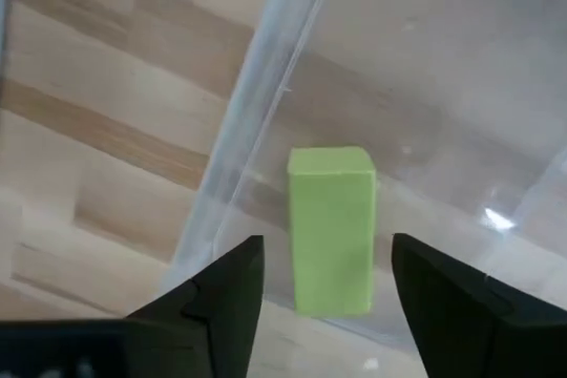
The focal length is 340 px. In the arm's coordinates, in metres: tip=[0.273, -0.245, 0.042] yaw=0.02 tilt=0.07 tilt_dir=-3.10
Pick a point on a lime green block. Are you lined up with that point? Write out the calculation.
Lime green block: at (331, 231)
Spot straight below the gripper: (333, 224)
Gap right in the picture ~ 0.000 m
Gap up in the picture ~ -0.003 m
Picture right, in the arm's axes = (cos(yaw), sin(yaw)) = (cos(0.02), sin(0.02)) = (1.000, 0.020)
Picture up, in the arm's axes = (-sin(yaw), cos(yaw)) = (-0.020, 1.000)
Move = gap right * picture right + gap up * picture up = 0.000 * (1.000, 0.020) + (-0.003) * (-0.020, 1.000) = (0.000, -0.003) m
Target = tip + move = (0.273, -0.245) + (0.000, -0.003) = (0.273, -0.248) m
Length of the move = sqrt(0.000**2 + (-0.003)**2) = 0.003 m
Lined up (within 0.02 m)? 0.003 < 0.02, so yes
